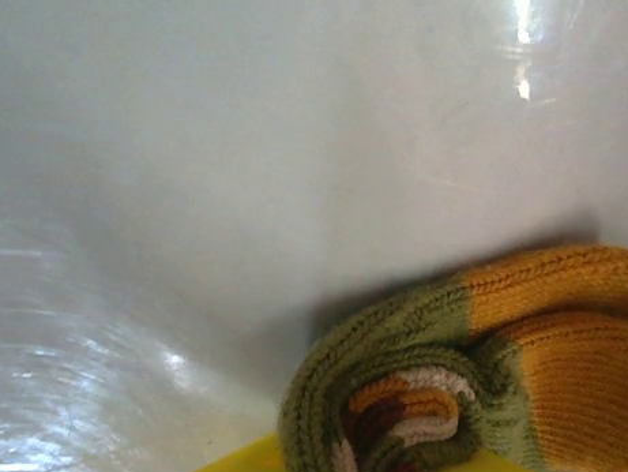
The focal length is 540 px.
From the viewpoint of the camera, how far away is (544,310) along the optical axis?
80 millimetres

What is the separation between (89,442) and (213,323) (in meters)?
0.030

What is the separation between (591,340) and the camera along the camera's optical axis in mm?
78

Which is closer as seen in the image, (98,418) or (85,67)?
(85,67)

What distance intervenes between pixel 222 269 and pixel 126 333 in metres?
0.015

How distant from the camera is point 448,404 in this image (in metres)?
0.076

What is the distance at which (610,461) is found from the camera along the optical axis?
3.24 inches

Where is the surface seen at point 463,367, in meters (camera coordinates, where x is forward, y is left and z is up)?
(0.079, -0.023, -0.020)

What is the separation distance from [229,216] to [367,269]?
0.021m

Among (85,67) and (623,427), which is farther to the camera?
(623,427)

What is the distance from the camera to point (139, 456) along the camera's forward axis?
8.7 centimetres

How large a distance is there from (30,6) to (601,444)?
95 mm

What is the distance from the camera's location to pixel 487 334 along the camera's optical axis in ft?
0.266

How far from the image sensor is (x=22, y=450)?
0.078m

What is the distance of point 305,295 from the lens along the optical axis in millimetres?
71

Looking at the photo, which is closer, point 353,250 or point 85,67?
point 85,67

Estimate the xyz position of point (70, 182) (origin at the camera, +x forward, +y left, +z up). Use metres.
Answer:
(0.053, 0.023, 0.005)

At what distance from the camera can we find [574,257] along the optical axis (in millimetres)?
76

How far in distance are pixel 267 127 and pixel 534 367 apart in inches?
2.23

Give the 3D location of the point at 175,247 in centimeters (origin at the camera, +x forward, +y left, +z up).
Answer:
(6.1, 1.6, -0.1)

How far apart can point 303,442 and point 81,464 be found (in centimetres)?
3.9
